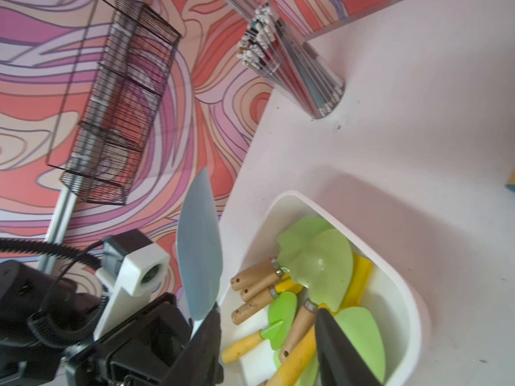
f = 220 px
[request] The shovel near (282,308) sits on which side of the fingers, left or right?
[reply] In this image, the shovel near (282,308) sits on the gripper's right.
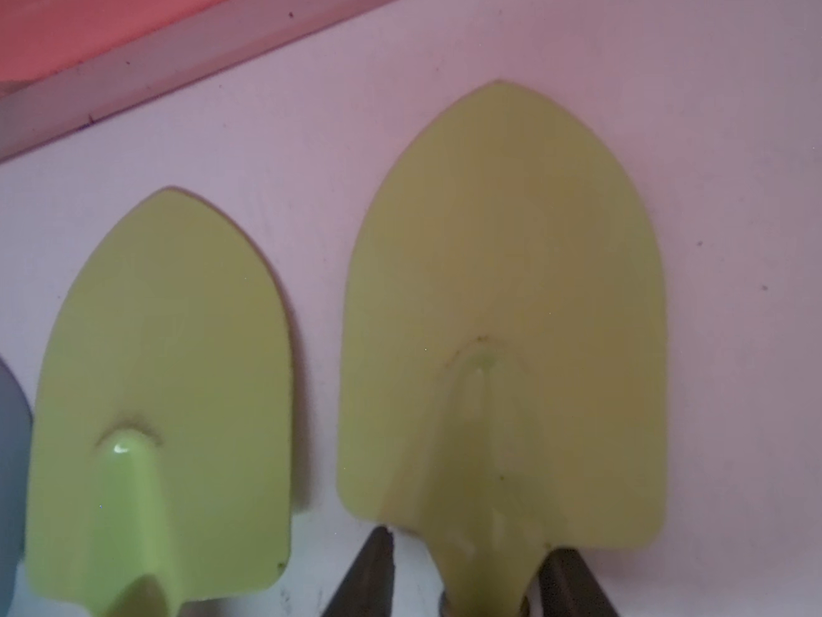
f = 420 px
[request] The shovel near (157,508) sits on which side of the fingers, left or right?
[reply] In this image, the shovel near (157,508) sits on the gripper's left.
